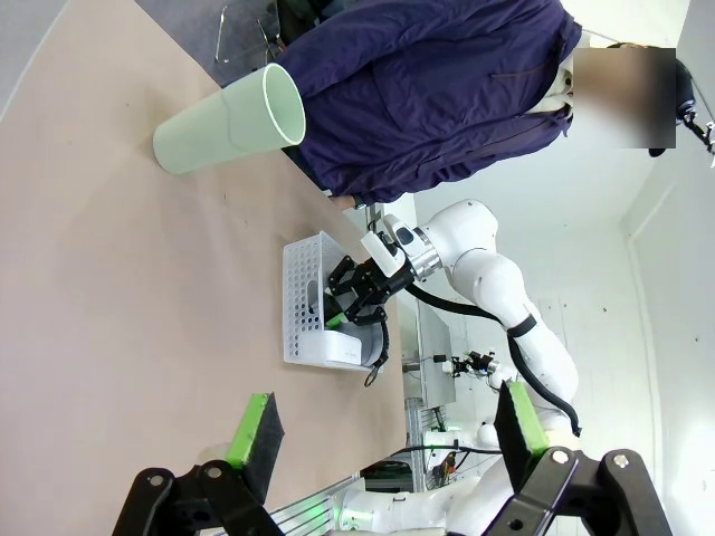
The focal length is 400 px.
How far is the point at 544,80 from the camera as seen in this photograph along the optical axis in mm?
654

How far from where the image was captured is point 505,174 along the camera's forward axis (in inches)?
114.53

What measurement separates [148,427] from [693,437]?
10.335 ft

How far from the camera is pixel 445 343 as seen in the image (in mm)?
2676

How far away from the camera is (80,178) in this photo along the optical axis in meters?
0.300

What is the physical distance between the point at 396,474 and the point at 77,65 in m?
2.311

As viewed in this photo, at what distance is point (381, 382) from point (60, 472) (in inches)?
33.90

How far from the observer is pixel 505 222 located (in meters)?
3.448

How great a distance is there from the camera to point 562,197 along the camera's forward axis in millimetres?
3077

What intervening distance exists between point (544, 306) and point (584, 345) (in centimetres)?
51.2

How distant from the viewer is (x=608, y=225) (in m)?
3.354

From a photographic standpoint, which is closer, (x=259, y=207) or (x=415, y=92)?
(x=259, y=207)

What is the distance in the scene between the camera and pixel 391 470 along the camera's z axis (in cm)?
214.7

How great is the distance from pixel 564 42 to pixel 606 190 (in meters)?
2.884

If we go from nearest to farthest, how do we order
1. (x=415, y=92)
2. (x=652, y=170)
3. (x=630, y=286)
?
1. (x=415, y=92)
2. (x=652, y=170)
3. (x=630, y=286)

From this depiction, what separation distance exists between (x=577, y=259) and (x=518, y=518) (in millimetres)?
3831

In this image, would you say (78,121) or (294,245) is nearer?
(78,121)

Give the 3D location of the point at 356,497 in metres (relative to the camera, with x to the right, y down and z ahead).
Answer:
(-0.024, 0.578, 1.014)

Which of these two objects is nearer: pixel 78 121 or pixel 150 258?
pixel 78 121

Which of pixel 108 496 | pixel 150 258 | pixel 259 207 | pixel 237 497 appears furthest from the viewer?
pixel 259 207

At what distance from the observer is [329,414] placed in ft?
2.367

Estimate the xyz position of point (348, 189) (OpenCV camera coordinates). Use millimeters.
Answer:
(-42, -233, 930)

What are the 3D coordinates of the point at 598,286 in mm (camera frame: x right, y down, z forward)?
(2098, -16, 3235)
